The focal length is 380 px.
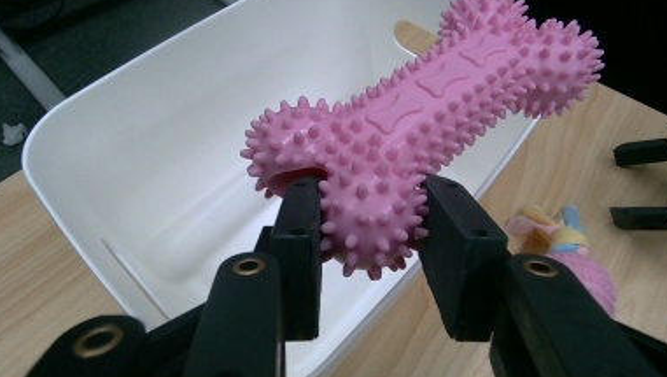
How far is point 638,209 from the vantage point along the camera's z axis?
30.3 cm

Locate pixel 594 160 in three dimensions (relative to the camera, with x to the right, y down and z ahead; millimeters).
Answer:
(251, -27, 362)

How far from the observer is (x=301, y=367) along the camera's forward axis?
0.259 meters

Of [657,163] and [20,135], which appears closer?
[657,163]

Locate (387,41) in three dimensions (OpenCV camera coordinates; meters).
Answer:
(0.044, -0.119, 0.305)

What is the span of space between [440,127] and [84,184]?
20.0 centimetres

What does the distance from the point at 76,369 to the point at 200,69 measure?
0.217 meters

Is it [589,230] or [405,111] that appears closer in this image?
[405,111]

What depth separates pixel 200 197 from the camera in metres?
0.302

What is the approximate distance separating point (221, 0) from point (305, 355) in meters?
1.541

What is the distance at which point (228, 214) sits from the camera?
0.309 meters

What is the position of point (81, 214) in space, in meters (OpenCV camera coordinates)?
(-0.127, 0.013, 0.190)

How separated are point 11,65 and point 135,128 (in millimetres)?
1433

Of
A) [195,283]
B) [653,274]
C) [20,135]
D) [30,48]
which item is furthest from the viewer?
[30,48]

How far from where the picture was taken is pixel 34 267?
0.289 metres

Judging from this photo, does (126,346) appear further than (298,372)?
No

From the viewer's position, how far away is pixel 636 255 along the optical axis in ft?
1.025

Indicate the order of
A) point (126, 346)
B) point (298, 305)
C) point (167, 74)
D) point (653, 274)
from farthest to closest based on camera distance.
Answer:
point (653, 274) > point (167, 74) > point (298, 305) > point (126, 346)

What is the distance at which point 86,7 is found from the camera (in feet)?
4.770

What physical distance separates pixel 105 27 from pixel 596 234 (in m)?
1.651

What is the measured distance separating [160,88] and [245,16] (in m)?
0.071

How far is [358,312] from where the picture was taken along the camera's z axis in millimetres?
280

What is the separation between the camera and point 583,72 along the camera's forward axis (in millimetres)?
100
